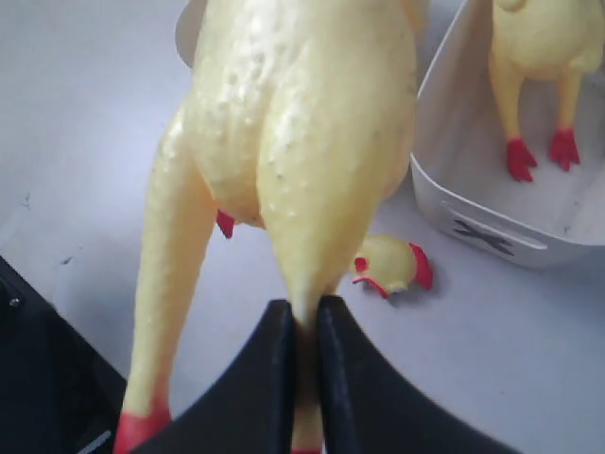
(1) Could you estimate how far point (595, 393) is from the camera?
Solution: approx. 40.3 centimeters
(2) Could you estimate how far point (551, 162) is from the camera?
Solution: approx. 45.9 centimeters
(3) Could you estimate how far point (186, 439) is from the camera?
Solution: approx. 6.3 centimeters
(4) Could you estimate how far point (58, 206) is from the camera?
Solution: approx. 56.8 centimeters
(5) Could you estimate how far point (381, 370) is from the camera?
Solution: approx. 8.2 centimeters
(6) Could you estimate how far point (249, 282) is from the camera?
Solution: approx. 48.7 centimeters
